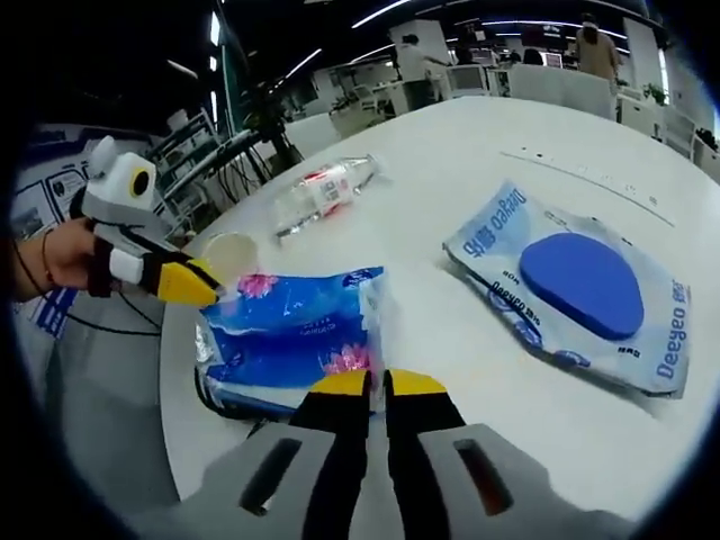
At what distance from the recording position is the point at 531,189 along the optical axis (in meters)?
0.22

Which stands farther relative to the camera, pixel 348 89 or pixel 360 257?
pixel 348 89

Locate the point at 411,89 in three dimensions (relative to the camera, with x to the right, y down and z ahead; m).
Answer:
(0.592, -2.696, 2.943)

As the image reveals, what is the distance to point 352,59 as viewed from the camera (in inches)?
150.67

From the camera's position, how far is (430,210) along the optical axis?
0.24 meters

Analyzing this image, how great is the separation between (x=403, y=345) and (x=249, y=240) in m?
0.20

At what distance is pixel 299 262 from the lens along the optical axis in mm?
245

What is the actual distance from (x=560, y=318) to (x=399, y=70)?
3.88 meters

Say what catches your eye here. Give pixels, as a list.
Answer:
- blue disc [579, 287]

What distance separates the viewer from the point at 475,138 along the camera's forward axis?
0.37m

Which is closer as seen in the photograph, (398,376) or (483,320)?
(398,376)

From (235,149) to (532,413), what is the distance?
0.66 m

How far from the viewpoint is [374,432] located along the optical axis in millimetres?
109

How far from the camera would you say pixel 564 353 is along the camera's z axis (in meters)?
0.10

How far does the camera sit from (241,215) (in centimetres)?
43.7

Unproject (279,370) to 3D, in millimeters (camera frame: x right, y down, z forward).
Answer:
(-58, 68, 129)

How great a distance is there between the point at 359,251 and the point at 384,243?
0.03m
